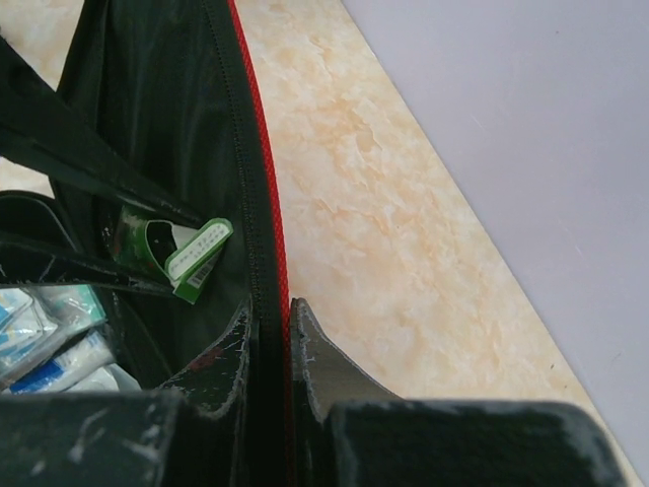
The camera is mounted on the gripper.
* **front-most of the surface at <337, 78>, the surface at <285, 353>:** The surface at <285, 353>.
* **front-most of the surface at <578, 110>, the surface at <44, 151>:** The surface at <44, 151>.
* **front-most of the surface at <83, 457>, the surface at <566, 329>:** The surface at <83, 457>.
